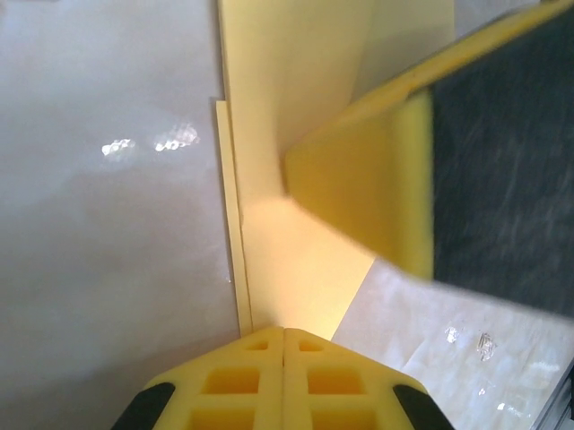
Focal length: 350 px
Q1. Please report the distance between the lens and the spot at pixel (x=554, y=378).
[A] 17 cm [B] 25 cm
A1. [B]

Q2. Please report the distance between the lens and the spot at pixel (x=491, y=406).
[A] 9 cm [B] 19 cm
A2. [B]

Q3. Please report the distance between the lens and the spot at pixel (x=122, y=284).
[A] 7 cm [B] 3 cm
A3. [A]

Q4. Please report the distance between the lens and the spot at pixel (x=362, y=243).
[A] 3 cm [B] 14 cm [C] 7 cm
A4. [C]

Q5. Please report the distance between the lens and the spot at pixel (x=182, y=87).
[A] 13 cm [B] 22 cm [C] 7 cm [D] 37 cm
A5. [C]

